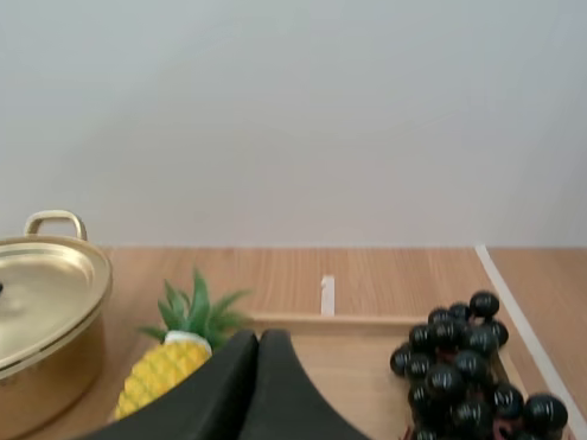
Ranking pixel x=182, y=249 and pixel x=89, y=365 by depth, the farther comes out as pixel x=182, y=249.
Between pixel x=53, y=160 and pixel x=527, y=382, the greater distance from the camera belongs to pixel x=53, y=160.
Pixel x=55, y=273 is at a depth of 0.349 metres.
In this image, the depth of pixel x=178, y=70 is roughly 0.431 metres.
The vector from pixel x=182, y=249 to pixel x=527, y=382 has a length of 0.360 metres.
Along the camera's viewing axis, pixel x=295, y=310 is 0.409 metres out.
